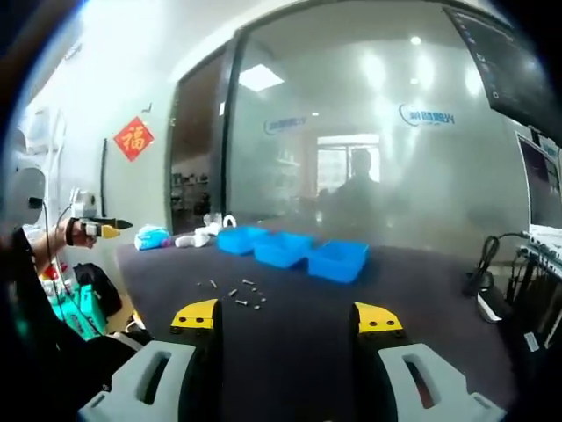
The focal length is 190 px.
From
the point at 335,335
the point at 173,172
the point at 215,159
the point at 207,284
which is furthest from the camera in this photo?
the point at 173,172

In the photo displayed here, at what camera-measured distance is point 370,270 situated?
449mm

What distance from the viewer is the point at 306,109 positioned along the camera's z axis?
2.428ft

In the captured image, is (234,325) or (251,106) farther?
(251,106)

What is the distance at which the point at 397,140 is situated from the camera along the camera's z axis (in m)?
0.57

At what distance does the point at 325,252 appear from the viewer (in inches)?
19.76

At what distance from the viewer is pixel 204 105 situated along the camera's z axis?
118.1cm

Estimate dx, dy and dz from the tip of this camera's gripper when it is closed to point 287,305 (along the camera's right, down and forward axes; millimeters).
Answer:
(-17, 103, 181)

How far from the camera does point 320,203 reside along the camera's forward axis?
0.77 meters

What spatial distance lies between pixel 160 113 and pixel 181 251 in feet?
5.34

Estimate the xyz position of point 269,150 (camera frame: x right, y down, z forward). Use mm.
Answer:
(-107, -326, 871)

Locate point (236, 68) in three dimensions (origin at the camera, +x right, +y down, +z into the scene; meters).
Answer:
(-0.362, -0.994, 0.908)

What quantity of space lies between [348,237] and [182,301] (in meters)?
0.63

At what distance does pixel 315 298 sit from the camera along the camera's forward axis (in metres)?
0.33

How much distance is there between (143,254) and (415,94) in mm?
1161

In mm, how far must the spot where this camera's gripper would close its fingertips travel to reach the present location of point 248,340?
162

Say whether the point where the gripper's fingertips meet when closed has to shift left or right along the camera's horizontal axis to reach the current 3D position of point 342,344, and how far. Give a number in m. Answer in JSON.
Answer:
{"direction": "right", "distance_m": 0.060}

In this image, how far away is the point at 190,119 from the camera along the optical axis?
1.30m

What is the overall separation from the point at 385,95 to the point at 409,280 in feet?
2.21

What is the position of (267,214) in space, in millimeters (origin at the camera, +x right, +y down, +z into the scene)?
(-117, -15, 927)

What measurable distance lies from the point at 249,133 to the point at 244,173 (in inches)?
8.91

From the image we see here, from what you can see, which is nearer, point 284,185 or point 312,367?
point 312,367

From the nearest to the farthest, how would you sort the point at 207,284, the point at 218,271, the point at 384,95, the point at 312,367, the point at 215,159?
the point at 312,367 < the point at 207,284 < the point at 218,271 < the point at 384,95 < the point at 215,159

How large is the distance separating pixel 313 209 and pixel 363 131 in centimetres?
39.2

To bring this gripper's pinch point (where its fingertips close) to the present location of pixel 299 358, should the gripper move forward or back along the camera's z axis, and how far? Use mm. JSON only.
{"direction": "forward", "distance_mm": 58}

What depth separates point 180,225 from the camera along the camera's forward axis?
158.4 centimetres

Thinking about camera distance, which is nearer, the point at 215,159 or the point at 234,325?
the point at 234,325
